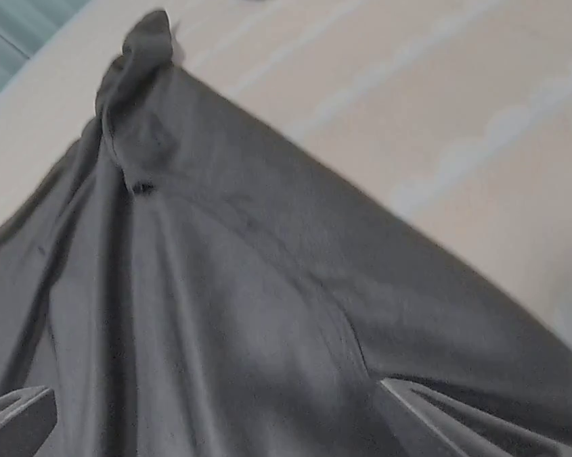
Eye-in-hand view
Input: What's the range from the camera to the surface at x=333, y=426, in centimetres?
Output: around 11.9 cm
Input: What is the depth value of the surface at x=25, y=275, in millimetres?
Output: around 262 mm
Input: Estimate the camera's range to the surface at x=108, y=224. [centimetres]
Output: around 21.6 cm
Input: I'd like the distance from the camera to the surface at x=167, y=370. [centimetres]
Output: around 15.7 cm
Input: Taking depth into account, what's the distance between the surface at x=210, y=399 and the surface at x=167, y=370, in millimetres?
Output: around 31 mm
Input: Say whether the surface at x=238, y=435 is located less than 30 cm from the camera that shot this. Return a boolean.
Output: true
